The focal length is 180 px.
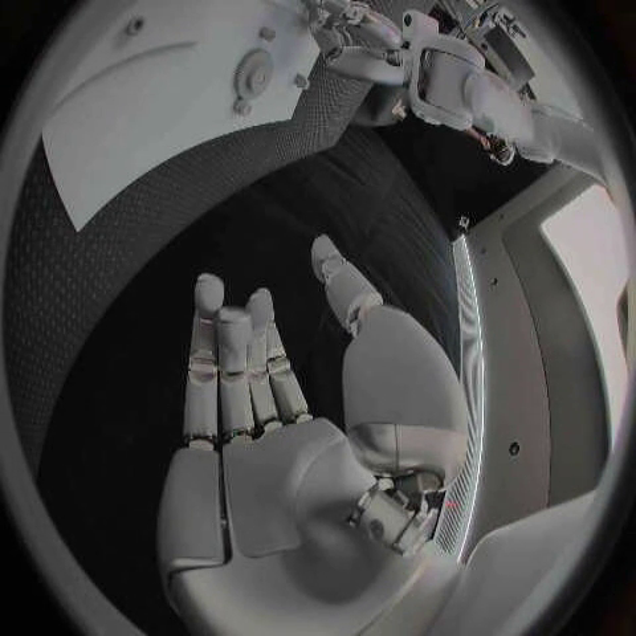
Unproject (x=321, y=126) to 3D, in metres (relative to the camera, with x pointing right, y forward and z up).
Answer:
(0.024, 0.415, 0.458)

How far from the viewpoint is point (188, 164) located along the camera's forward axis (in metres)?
0.17

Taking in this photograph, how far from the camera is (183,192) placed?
0.20 metres

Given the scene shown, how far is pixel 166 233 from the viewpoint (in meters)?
0.22

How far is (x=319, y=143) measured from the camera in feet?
1.66

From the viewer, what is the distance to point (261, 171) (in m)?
0.36

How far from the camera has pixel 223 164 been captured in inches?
9.34

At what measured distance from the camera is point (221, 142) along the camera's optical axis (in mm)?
199

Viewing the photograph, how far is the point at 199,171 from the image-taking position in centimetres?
20.1

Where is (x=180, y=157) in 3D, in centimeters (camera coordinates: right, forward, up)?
(-17.0, 15.4, 16.5)

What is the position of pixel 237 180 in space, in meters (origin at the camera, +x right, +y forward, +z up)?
(-0.156, 0.307, 0.227)

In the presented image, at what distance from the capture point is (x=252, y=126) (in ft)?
0.73

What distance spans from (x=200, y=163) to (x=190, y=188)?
0.04m
